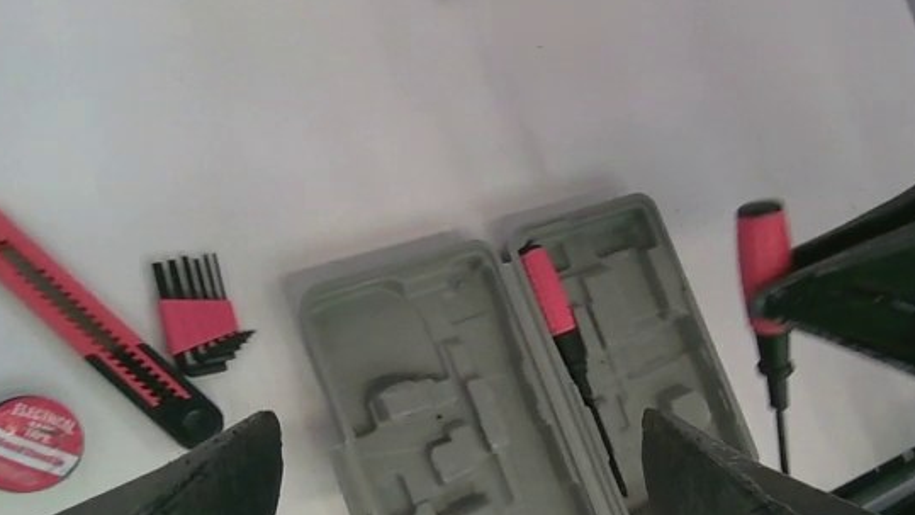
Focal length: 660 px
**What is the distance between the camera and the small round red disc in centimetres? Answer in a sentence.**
The estimated depth of the small round red disc from the camera is 28.8 cm.

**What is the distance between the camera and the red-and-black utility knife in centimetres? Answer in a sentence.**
The estimated depth of the red-and-black utility knife from the camera is 30.5 cm.

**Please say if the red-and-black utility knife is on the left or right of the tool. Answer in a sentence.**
In the photo, the red-and-black utility knife is found to the left of the gripper.

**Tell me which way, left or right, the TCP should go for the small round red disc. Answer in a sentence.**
To reach the small round red disc, the hand has to go left.

